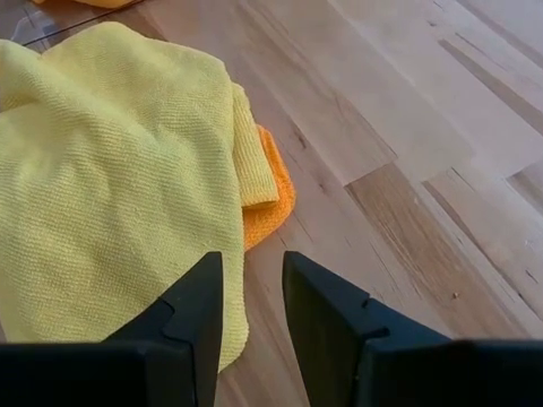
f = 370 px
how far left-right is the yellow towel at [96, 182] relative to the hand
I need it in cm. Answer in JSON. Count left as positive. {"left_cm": 7.3}
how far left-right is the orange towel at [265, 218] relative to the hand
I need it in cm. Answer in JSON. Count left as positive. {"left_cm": -1.2}
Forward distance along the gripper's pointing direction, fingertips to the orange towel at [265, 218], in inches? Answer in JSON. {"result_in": 3.8}
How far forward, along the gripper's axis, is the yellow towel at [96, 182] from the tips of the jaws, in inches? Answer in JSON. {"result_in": 3.0}
